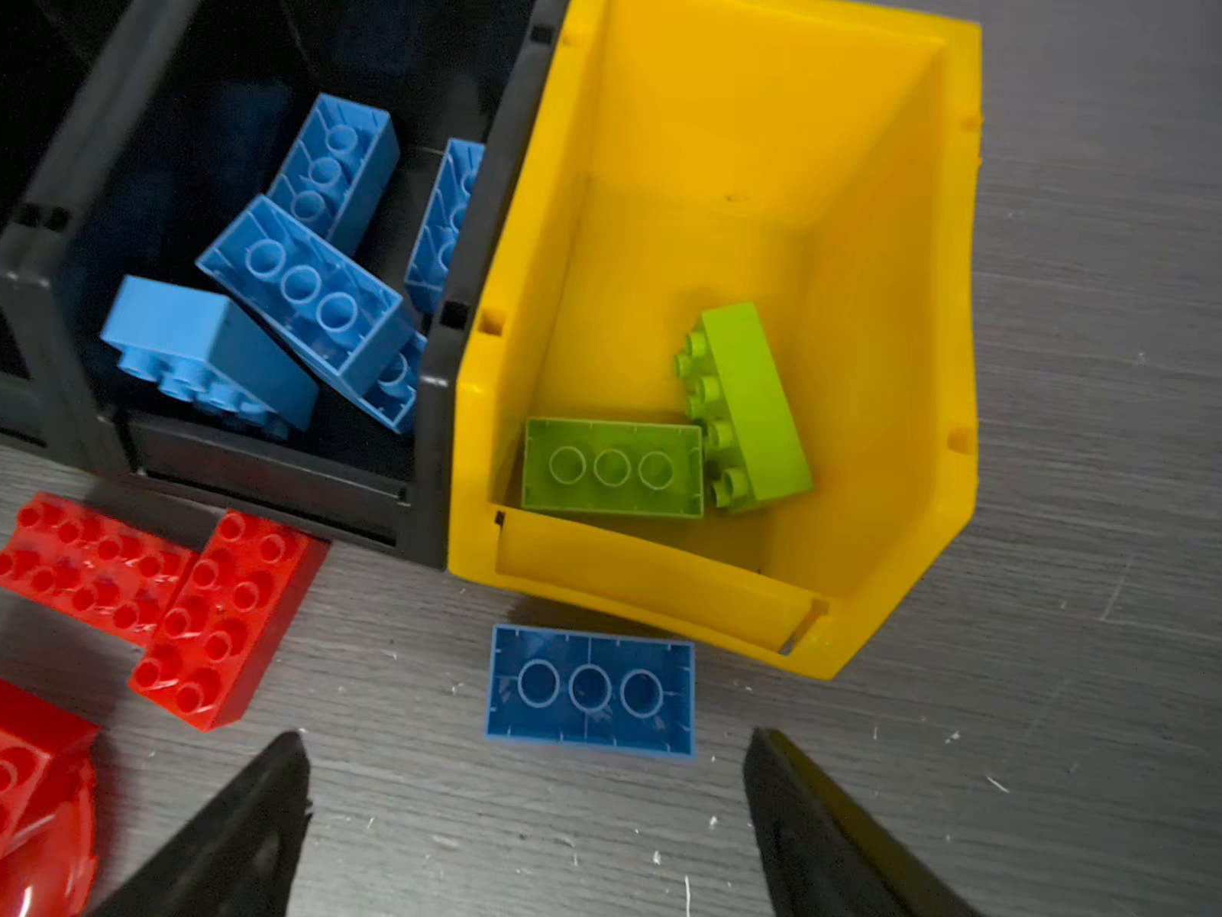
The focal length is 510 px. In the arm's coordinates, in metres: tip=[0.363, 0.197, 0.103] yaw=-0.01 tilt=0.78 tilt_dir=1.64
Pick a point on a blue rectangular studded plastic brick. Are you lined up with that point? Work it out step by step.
Blue rectangular studded plastic brick: pixel (576, 689)
Where the gripper would land if it went straight down: (547, 704)
Gap right in the image ~ 0.010 m
Gap up in the image ~ 0.004 m
Image right, in the arm's axes = (cos(yaw), sin(yaw)) = (cos(-0.01), sin(-0.01)) = (1.000, -0.010)
Image up, in the arm's axes = (-sin(yaw), cos(yaw)) = (0.010, 1.000)
Move = gap right * image right + gap up * image up = 0.010 * (1.000, -0.010) + 0.004 * (0.010, 1.000) = (0.010, 0.004) m
New position = tip + move = (0.363, 0.197) + (0.010, 0.004) = (0.373, 0.201) m
Length of the move = sqrt(0.010**2 + 0.004**2) = 0.011 m
Lined up (within 0.02 m)? 0.011 < 0.02, so yes
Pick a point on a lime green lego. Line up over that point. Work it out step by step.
Lime green lego: pixel (724, 364)
Where the gripper would land if it went straight down: (547, 704)
Gap right in the image ~ 0.062 m
Gap up in the image ~ 0.102 m
Image right, in the arm's axes = (cos(yaw), sin(yaw)) = (cos(-0.01), sin(-0.01)) = (1.000, -0.010)
Image up, in the arm's axes = (-sin(yaw), cos(yaw)) = (0.010, 1.000)
Move = gap right * image right + gap up * image up = 0.062 * (1.000, -0.010) + 0.102 * (0.010, 1.000) = (0.063, 0.101) m
New position = tip + move = (0.363, 0.197) + (0.063, 0.101) = (0.426, 0.298) m
Length of the move = sqrt(0.063**2 + 0.101**2) = 0.119 m
Lined up already (within 0.02 m)? 0.119 >= 0.02, so no
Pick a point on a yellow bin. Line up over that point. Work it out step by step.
Yellow bin: pixel (754, 147)
Where the gripper would land if it went straight down: (547, 704)
Gap right in the image ~ 0.082 m
Gap up in the image ~ 0.184 m
Image right, in the arm's axes = (cos(yaw), sin(yaw)) = (cos(-0.01), sin(-0.01)) = (1.000, -0.010)
Image up, in the arm's axes = (-sin(yaw), cos(yaw)) = (0.010, 1.000)
Move = gap right * image right + gap up * image up = 0.082 * (1.000, -0.010) + 0.184 * (0.010, 1.000) = (0.084, 0.183) m
New position = tip + move = (0.363, 0.197) + (0.084, 0.183) = (0.447, 0.380) m
Length of the move = sqrt(0.084**2 + 0.183**2) = 0.201 m
Lined up already (within 0.02 m)? 0.201 >= 0.02, so no
